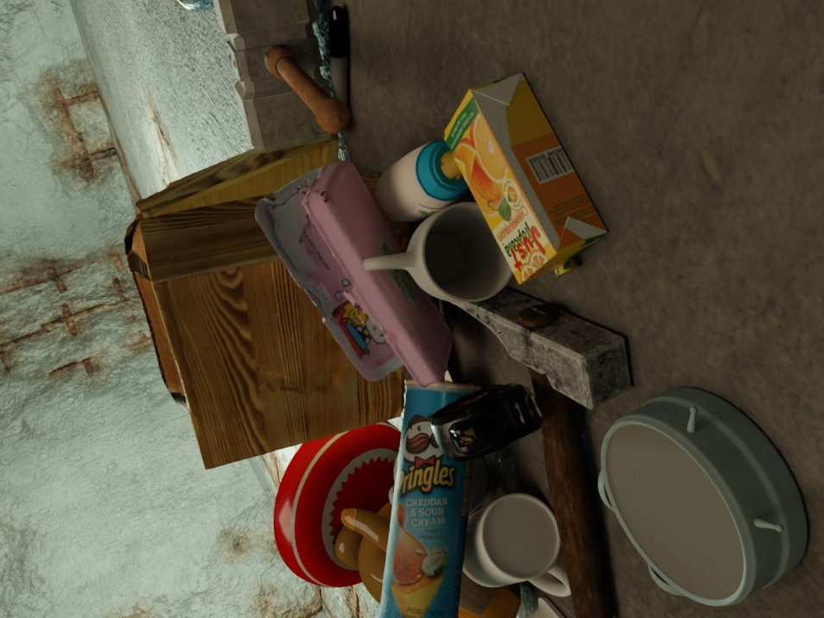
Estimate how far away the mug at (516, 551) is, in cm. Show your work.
Edge pixels: (462, 571), (565, 571)
Real size parallel to the image plane ~ 9.4 cm
Size in the image = 565 - 462 = 103 px
Focal length ~ 790 px
Depth = focal length * real size / size in the image = 790 * 9.4 / 103 = 72.1 cm
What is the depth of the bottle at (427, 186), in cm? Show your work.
Edge pixels: (378, 205), (457, 164)
Real size parallel to the image plane ~ 6.8 cm
Size in the image = sqrt((457 - 378)**2 + (205 - 164)**2) = 89 px
Depth = focal length * real size / size in the image = 790 * 6.8 / 89 = 60.4 cm
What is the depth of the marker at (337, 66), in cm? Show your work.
Edge pixels: (341, 5), (341, 124)
Real size parallel to the image plane ~ 11.1 cm
Size in the image = 124 - 5 = 119 px
Depth = focal length * real size / size in the image = 790 * 11.1 / 119 = 73.7 cm
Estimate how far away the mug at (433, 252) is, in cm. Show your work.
Edge pixels: (364, 269), (479, 209)
Real size parallel to the image plane ~ 9.8 cm
Size in the image = sqrt((479 - 364)**2 + (269 - 209)**2) = 130 px
Depth = focal length * real size / size in the image = 790 * 9.8 / 130 = 59.6 cm
